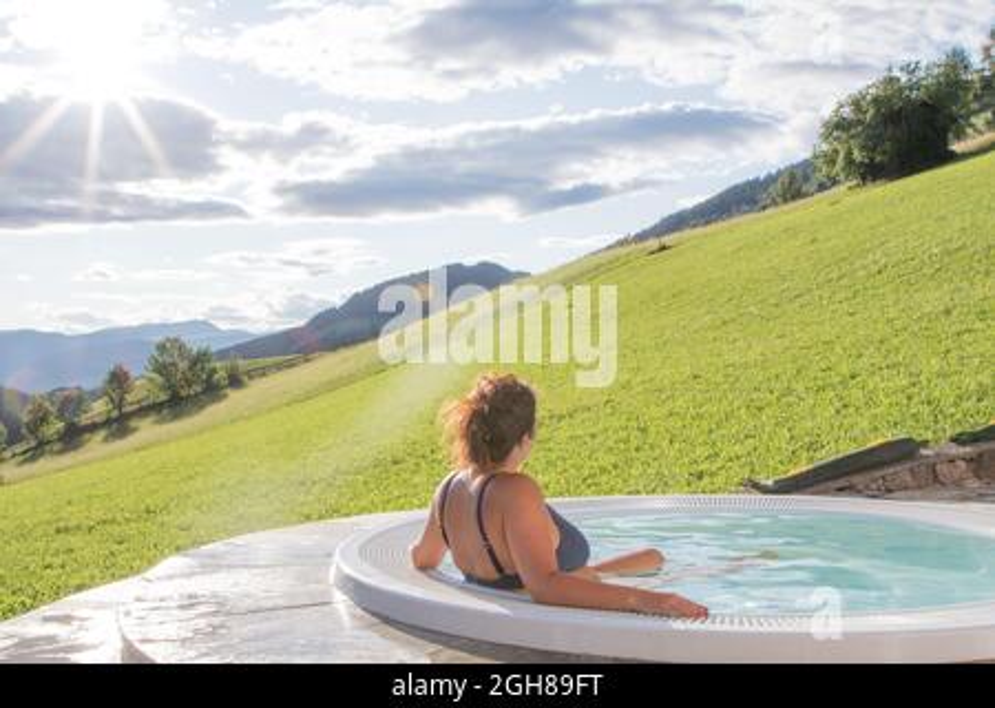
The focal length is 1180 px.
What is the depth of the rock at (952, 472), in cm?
1006.2
